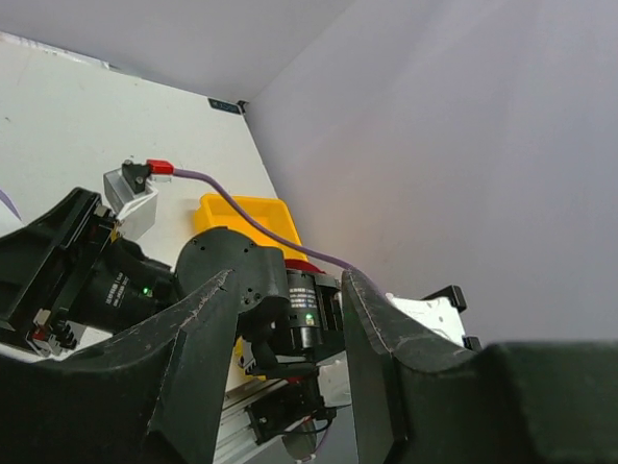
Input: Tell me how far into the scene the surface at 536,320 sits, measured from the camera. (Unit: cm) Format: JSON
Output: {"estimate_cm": 78.0}
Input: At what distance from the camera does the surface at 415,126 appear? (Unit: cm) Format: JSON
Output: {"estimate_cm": 90.7}
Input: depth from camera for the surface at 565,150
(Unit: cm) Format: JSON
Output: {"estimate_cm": 73.5}
